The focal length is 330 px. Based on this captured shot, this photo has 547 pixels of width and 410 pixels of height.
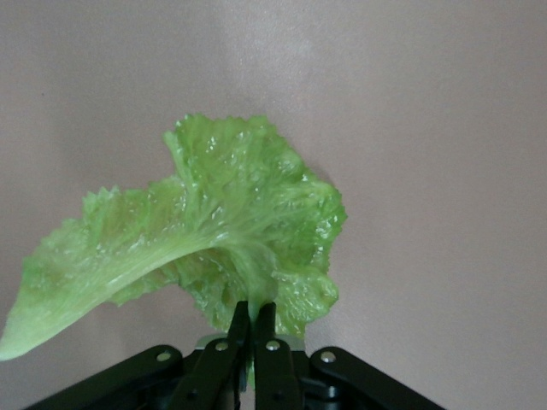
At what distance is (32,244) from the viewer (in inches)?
7.49

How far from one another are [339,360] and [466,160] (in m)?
0.151

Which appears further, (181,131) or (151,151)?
(151,151)

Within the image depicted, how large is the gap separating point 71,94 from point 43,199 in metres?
0.061

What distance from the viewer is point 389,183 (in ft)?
0.644

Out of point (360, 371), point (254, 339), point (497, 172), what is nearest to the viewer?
point (360, 371)

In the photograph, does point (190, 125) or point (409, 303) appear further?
point (409, 303)

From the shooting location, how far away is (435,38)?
18.4 centimetres

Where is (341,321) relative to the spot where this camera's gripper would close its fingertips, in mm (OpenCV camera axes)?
(52, 9, 45)

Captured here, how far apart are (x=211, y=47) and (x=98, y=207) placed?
10.4cm

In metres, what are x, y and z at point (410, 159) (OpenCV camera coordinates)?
(0.079, -0.029, 0.195)

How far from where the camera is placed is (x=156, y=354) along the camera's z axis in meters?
0.111

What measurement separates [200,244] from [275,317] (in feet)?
0.156

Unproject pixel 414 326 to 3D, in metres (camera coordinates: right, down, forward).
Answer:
(0.090, 0.077, 0.214)

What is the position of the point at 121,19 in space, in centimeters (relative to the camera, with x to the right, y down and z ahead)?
(-8.1, -10.0, 17.3)

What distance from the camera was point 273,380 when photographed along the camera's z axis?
9.2 centimetres

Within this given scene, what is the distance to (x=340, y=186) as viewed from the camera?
195 millimetres

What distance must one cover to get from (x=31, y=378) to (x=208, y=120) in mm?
196

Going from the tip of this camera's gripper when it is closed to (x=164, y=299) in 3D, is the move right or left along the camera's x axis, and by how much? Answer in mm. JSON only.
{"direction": "left", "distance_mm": 57}

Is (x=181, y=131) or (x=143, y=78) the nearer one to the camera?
(x=181, y=131)

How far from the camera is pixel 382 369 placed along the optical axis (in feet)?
0.714

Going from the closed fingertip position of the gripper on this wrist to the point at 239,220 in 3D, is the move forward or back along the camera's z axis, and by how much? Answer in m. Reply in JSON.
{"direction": "back", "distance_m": 0.020}

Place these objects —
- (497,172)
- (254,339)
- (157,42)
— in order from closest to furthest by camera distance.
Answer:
(254,339) → (157,42) → (497,172)

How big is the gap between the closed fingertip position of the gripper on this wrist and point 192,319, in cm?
5.7

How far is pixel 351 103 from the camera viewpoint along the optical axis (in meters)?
0.187

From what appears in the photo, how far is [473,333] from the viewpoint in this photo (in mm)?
217

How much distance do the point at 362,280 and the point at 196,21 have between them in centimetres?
17.6
